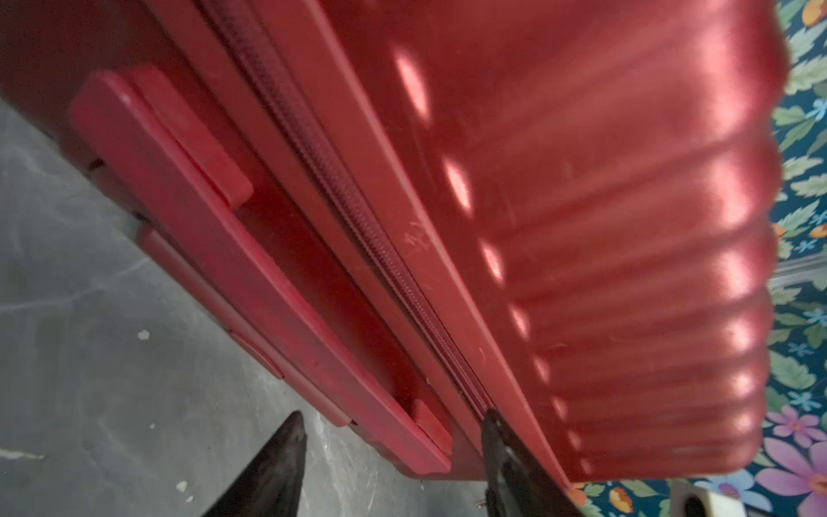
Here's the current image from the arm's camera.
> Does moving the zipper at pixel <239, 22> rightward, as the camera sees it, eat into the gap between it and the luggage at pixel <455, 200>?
Yes
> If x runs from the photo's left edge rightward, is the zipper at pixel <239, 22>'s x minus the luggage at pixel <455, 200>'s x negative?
Yes
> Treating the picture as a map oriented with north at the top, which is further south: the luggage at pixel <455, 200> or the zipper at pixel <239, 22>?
The luggage
